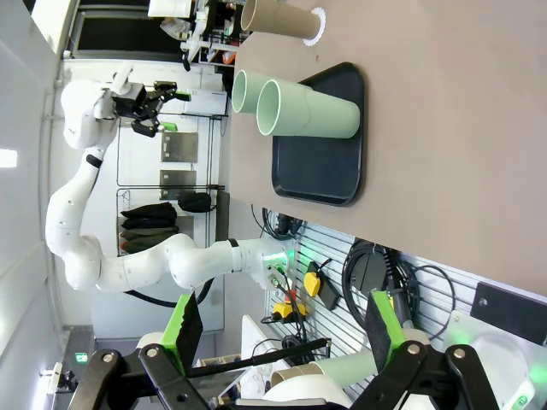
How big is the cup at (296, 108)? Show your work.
Physical size ≈ 17.2 cm
Edges: (257, 107), (359, 110)
Apparent size = √((359 − 257)² + (110 − 107)²) = 102 px
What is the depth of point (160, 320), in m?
3.958
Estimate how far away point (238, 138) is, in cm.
106.8
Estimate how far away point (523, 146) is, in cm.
24.8
